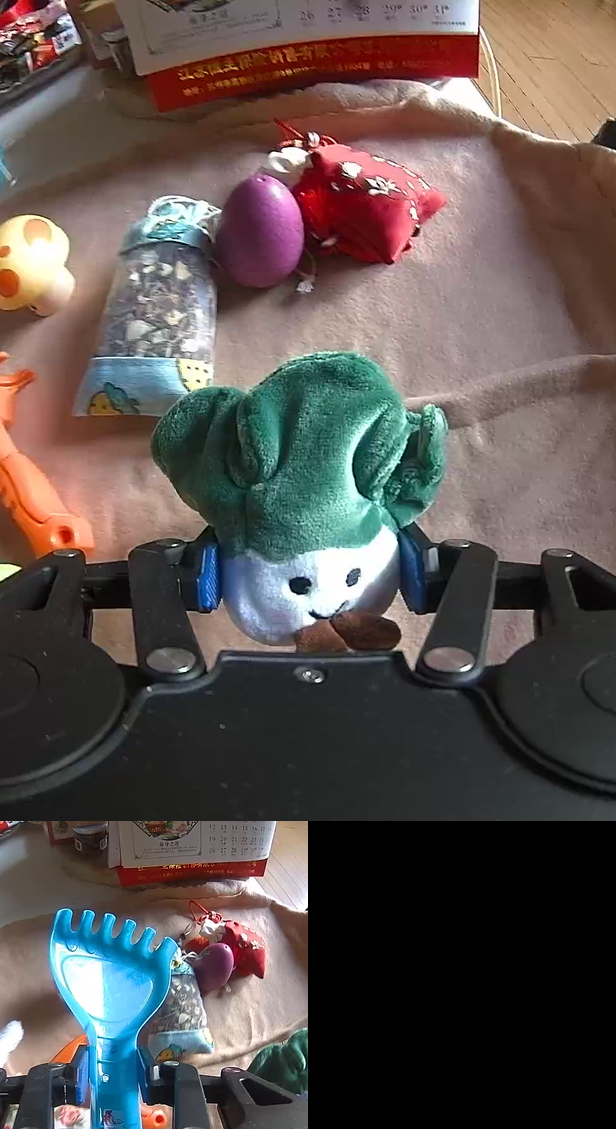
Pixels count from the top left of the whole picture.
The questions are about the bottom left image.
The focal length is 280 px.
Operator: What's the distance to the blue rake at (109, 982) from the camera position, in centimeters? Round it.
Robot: The camera is separated from the blue rake at (109, 982) by 16cm.
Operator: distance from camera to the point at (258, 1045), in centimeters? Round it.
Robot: Relative to the camera, the point at (258, 1045) sits at a depth of 34cm.
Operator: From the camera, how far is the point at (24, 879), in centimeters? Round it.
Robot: In camera coordinates, the point at (24, 879) has a depth of 44cm.
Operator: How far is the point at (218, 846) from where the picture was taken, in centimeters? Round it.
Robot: Measured from the camera, the point at (218, 846) is 37cm away.
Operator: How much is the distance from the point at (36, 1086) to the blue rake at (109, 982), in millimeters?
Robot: The actual distance between the point at (36, 1086) and the blue rake at (109, 982) is close to 89mm.
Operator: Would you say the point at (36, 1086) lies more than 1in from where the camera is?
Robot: Yep
